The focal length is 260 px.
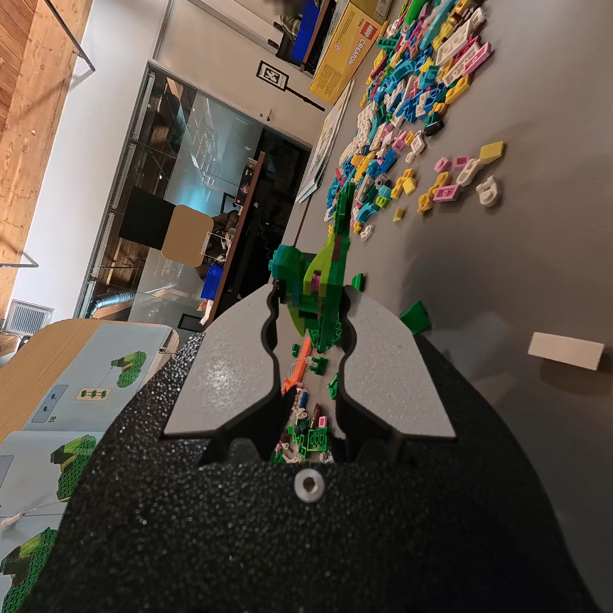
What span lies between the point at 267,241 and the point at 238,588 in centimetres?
174.8

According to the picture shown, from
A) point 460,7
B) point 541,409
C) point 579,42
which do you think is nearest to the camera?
point 541,409

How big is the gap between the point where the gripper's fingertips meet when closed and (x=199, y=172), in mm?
4153

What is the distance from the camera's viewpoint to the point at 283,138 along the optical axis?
149.50 inches

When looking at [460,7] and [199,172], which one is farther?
[199,172]

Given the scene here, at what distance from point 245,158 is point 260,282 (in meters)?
2.64

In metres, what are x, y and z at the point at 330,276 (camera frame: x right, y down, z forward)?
(0.010, -0.013, 0.109)

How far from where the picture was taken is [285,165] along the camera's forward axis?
3868 millimetres

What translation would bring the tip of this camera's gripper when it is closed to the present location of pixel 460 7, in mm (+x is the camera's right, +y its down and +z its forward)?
(117, -218, 51)

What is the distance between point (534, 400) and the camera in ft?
0.29

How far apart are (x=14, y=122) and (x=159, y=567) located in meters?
4.68

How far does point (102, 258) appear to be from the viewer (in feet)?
11.23

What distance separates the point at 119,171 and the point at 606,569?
437.5 cm

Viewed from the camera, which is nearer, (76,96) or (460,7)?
(460,7)

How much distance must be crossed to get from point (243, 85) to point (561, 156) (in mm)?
4656

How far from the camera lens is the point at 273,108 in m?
3.70

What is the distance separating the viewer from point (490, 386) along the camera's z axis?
10.2 centimetres

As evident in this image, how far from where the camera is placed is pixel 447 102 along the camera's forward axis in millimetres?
180

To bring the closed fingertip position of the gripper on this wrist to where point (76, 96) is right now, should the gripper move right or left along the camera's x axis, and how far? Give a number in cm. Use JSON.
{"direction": "left", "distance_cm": 268.7}

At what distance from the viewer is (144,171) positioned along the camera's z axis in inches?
132.67

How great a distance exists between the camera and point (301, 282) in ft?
0.39

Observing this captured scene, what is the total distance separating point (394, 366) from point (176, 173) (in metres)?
4.25

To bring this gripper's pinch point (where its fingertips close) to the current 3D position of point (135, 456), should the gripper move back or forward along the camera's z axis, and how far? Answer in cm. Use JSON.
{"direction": "back", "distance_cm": 8.6}

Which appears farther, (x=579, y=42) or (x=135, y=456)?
(x=579, y=42)

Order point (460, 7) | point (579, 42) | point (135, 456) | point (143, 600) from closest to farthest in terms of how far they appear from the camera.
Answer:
point (143, 600) < point (135, 456) < point (579, 42) < point (460, 7)

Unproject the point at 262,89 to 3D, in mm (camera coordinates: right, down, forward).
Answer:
(-614, -3055, 3622)

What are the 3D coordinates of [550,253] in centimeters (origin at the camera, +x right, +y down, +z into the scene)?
(9.2, -2.0, 9.7)
